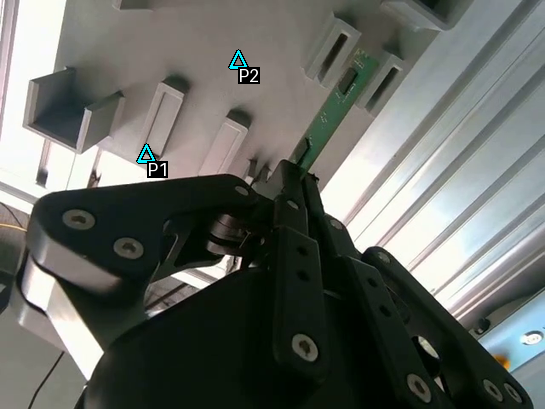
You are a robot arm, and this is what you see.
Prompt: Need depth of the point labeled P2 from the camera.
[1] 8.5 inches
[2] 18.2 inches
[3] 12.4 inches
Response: 1

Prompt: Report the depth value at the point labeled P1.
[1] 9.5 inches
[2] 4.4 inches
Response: 1

